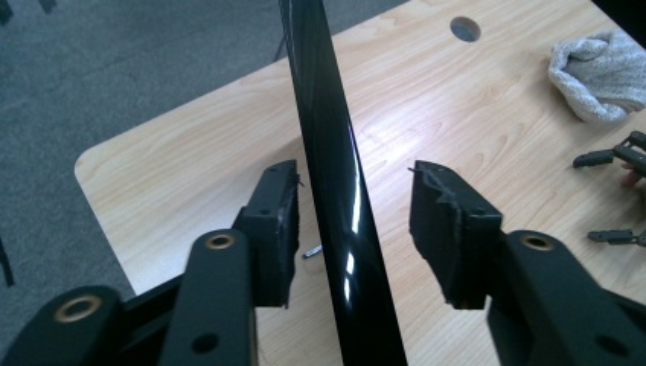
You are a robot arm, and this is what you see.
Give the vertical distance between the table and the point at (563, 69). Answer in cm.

3.2

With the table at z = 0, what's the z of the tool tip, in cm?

25.3

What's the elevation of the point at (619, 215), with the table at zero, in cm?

0.0

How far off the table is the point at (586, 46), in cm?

7.2

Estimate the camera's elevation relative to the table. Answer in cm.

35.6

